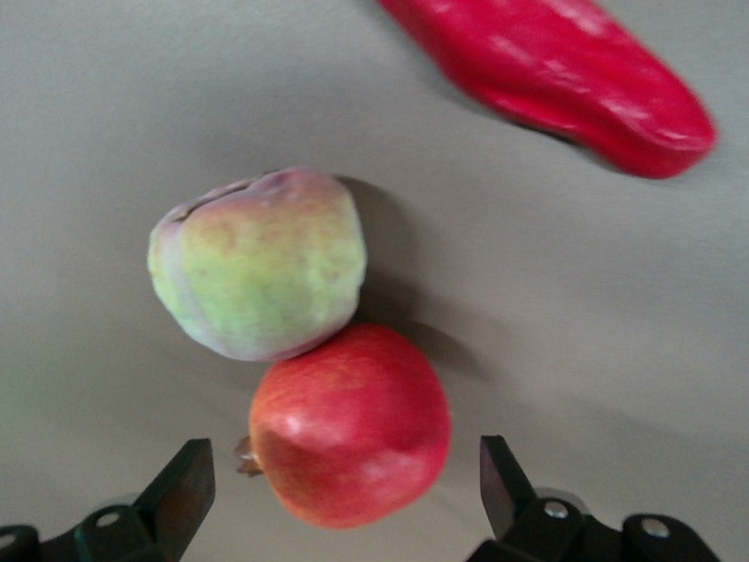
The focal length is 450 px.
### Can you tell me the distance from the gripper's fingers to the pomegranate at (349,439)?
0.5 inches

